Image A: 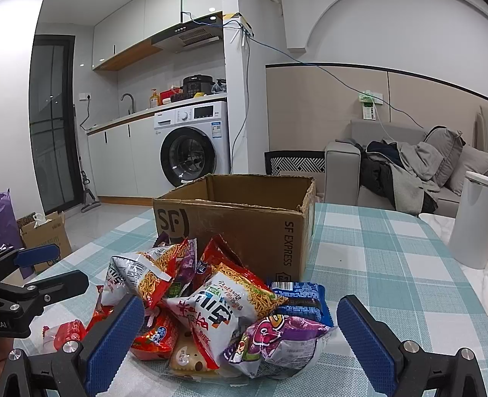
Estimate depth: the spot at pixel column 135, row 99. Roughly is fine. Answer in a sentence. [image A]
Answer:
It's 256 centimetres away.
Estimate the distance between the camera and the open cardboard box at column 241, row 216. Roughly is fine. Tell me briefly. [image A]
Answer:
Estimated at 27 centimetres.
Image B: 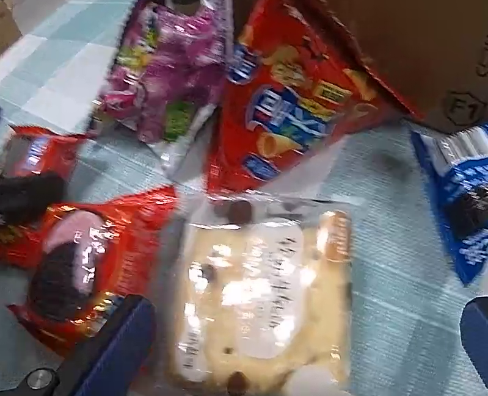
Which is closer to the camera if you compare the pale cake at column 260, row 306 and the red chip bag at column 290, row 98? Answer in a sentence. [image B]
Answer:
Pretty sure it's the pale cake.
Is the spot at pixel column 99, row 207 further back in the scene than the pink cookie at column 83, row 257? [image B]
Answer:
yes
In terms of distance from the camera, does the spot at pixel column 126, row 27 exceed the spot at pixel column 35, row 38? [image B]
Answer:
no
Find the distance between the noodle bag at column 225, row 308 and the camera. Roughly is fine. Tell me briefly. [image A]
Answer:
Maybe 17 centimetres.
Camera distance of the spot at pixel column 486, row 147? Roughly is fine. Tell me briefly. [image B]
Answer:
Depth: 13 centimetres.
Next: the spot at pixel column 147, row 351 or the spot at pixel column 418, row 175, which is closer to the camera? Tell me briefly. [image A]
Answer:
Closer: the spot at pixel column 147, row 351
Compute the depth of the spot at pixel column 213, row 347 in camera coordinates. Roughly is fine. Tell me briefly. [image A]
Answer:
15 centimetres from the camera.
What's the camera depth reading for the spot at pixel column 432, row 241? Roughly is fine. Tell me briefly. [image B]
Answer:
Roughly 14 centimetres.
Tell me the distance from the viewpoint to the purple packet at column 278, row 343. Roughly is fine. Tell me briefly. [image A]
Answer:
14 centimetres, roughly.
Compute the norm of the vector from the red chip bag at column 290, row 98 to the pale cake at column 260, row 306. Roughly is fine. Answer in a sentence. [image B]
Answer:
It comes to 8 centimetres.
